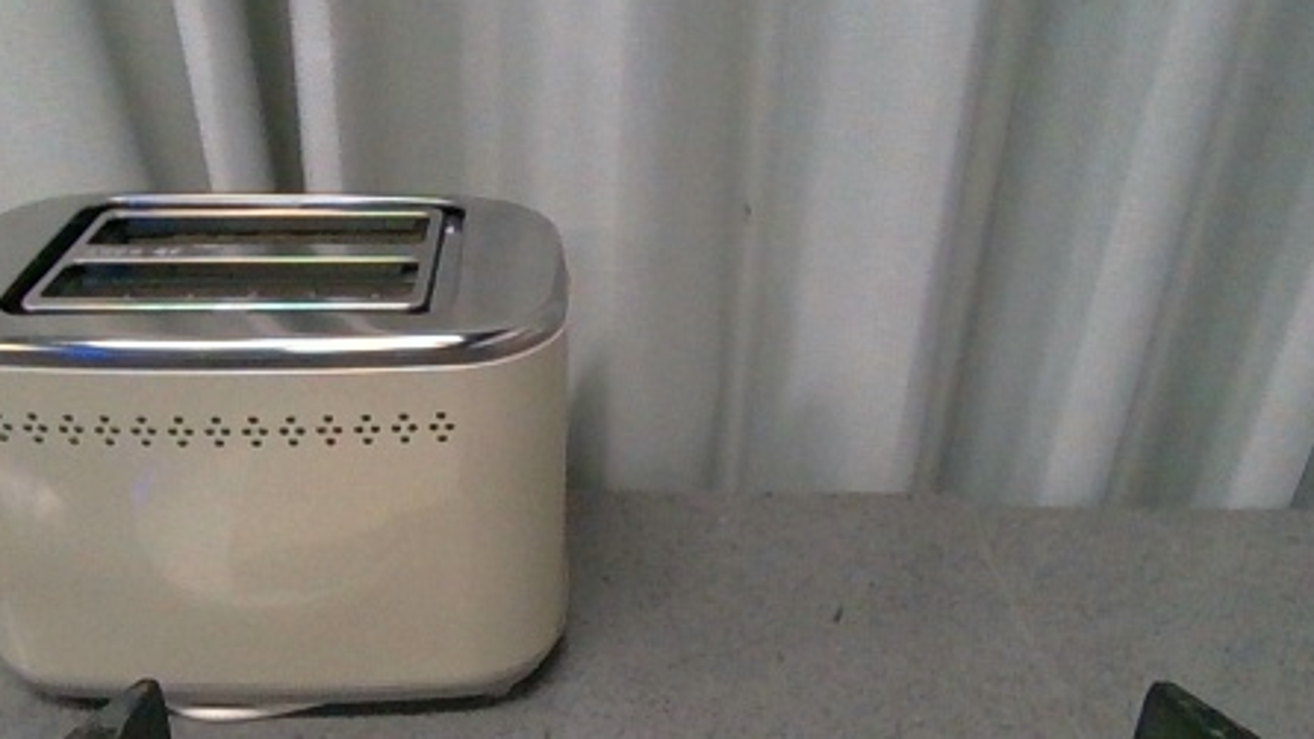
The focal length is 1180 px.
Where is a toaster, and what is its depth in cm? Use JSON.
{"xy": [246, 434], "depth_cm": 42.4}
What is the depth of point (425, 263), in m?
0.46
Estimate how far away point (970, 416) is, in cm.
68.1
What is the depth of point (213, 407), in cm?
41.7
